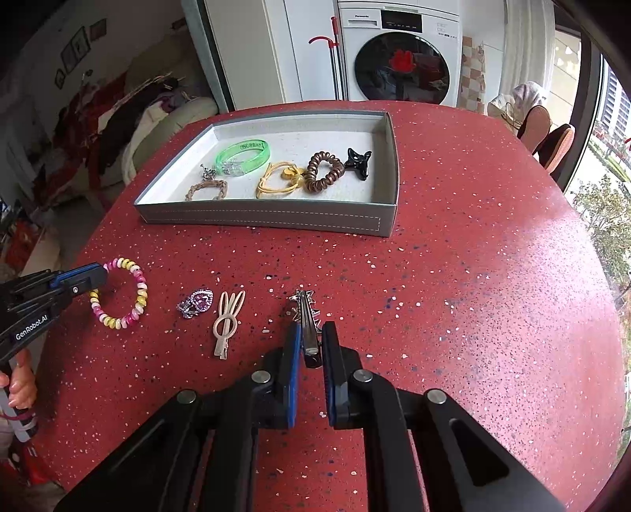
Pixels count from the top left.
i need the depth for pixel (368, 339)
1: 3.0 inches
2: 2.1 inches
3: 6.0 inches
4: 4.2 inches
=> 3
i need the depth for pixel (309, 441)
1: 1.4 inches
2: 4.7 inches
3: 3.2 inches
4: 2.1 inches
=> 2
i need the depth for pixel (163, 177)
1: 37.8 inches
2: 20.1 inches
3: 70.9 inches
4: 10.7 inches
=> 4
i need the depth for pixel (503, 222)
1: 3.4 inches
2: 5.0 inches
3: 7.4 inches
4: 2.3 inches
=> 3
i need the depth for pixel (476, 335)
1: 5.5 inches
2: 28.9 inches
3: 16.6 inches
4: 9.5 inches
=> 1
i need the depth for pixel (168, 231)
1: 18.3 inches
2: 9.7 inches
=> 2
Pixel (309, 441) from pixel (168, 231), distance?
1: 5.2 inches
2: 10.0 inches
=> 2
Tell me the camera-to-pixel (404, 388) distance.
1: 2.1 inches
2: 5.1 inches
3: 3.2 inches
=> 2
